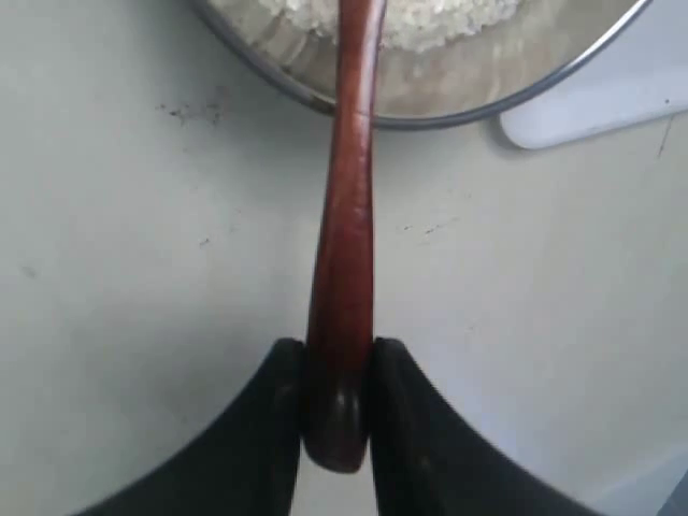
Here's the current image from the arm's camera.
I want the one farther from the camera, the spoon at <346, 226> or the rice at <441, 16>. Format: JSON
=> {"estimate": "rice"}
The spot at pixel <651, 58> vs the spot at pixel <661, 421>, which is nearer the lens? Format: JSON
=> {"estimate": "spot at pixel <651, 58>"}
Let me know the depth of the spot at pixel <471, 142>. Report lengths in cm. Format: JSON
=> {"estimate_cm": 22.4}
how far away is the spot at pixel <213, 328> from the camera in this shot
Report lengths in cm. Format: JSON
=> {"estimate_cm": 22.4}
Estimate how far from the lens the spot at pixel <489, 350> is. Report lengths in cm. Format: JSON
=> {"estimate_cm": 33.7}
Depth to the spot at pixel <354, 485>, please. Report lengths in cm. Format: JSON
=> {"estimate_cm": 37.2}
